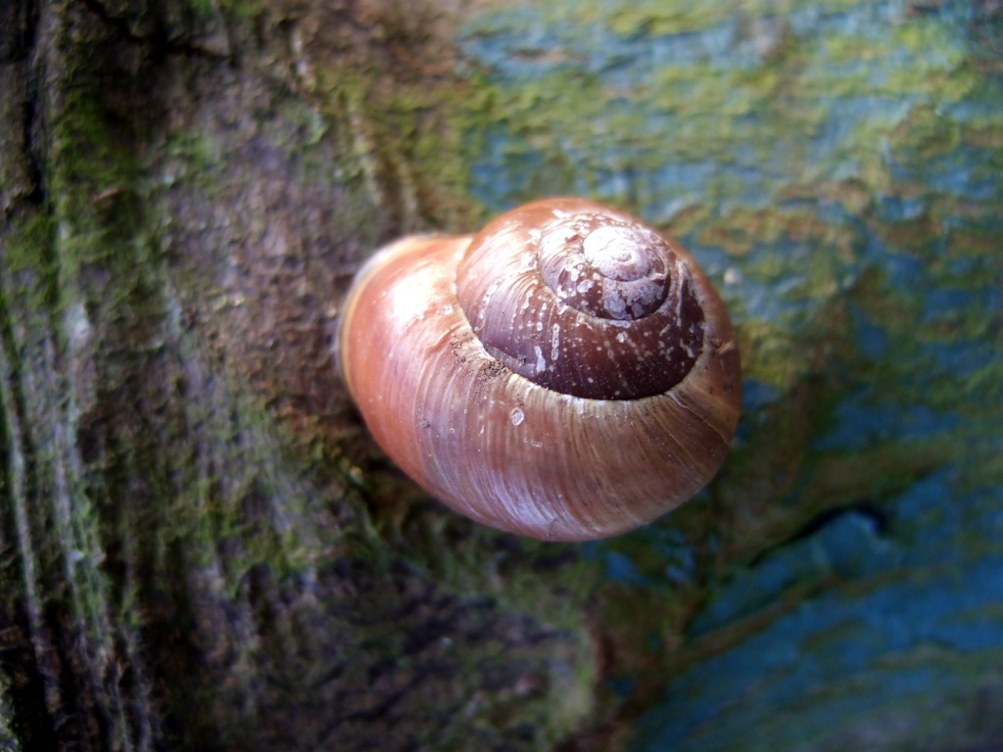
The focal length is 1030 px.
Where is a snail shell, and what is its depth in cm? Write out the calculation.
Pixel: (547, 370)
Edges: (342, 328), (737, 409)
Apparent size = √((737 − 342)² + (409 − 328)²) = 403 px
Actual size ≈ 2.1 cm
Distance = focal length × actual size / apparent size = 1030 × 2.1 / 403 = 5.4 cm
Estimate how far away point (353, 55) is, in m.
0.069
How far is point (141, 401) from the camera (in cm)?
5.9
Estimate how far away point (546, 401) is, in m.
0.053
